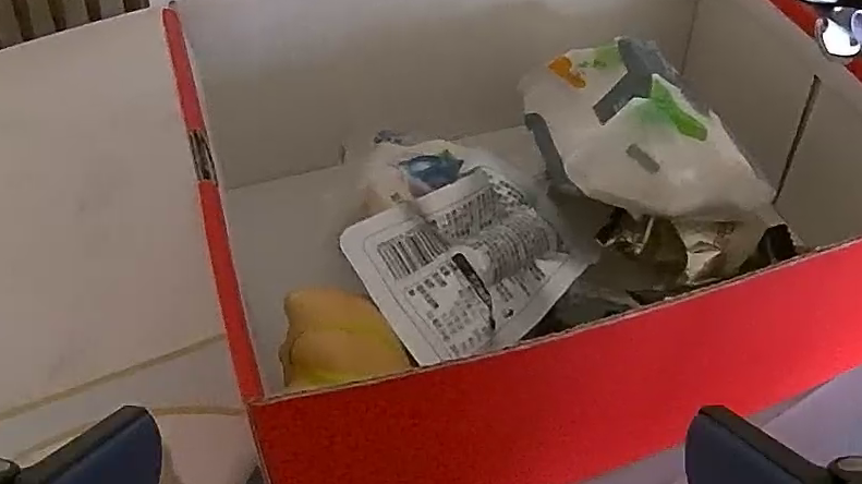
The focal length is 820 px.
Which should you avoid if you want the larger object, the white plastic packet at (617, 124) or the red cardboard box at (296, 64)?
the white plastic packet

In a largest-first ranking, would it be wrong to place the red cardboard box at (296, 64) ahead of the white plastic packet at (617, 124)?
no

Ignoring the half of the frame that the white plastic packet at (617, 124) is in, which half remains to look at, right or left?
left

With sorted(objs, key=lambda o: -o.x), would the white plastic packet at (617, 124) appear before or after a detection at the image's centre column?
before

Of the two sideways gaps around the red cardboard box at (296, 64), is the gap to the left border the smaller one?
yes

